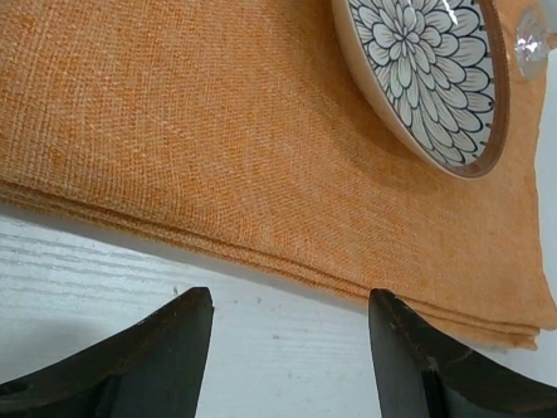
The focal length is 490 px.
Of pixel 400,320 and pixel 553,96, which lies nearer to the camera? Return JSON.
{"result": "pixel 400,320"}

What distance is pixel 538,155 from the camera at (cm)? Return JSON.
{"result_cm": 53.7}

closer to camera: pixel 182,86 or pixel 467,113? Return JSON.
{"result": "pixel 182,86"}

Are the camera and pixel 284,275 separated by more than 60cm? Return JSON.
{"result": false}

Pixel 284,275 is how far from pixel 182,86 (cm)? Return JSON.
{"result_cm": 9.1}

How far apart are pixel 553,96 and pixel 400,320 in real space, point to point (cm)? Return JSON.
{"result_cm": 63.2}

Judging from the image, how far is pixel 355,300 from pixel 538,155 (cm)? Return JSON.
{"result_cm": 39.2}

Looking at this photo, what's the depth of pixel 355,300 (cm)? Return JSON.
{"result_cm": 25.7}

